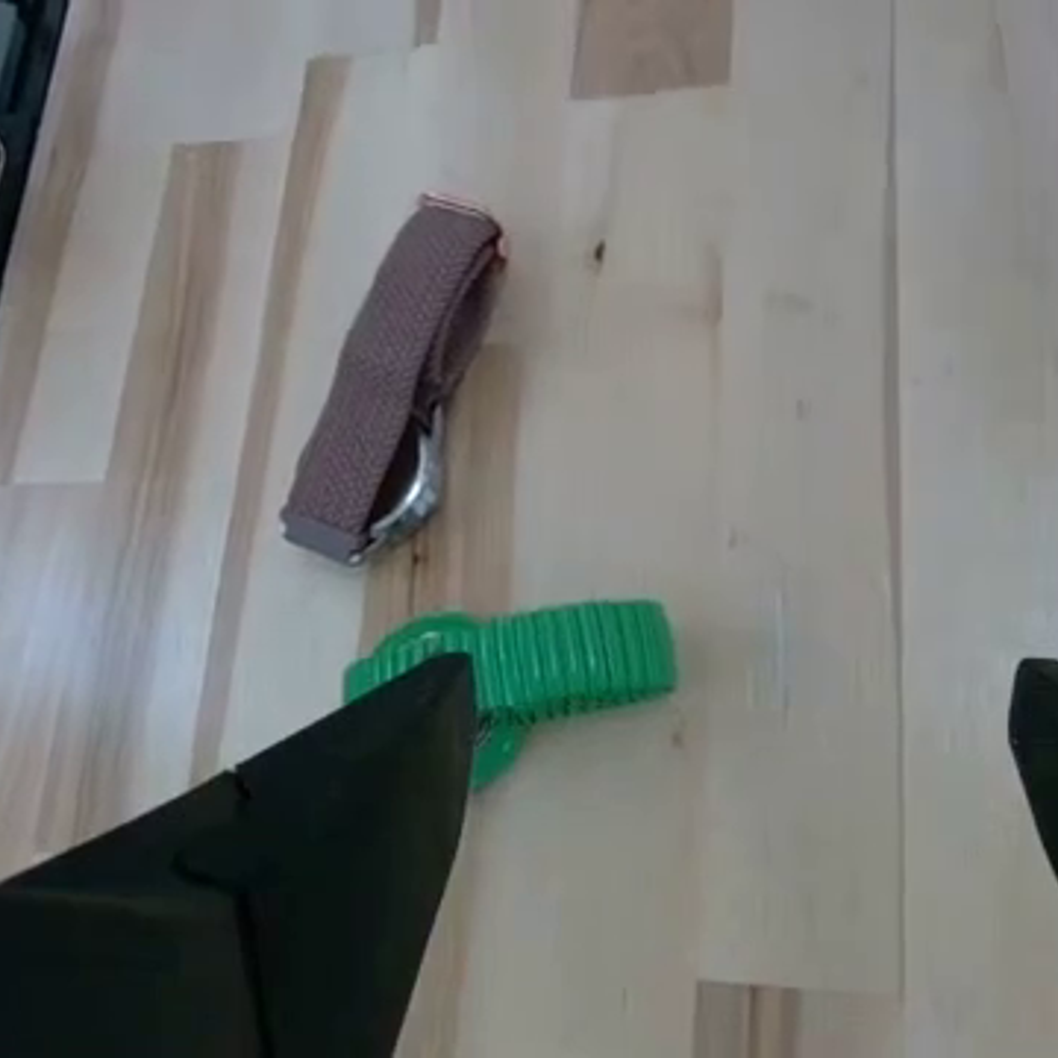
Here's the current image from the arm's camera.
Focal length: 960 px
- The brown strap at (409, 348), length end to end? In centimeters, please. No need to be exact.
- 9 cm
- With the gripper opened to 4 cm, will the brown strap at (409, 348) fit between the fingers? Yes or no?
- Yes
